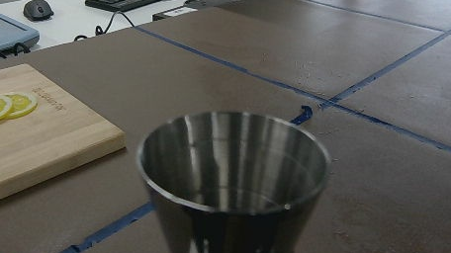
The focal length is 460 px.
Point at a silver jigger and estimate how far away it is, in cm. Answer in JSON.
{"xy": [211, 214], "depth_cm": 16.7}
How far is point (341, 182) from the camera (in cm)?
41.6
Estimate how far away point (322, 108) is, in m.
0.55
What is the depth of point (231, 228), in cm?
16.6
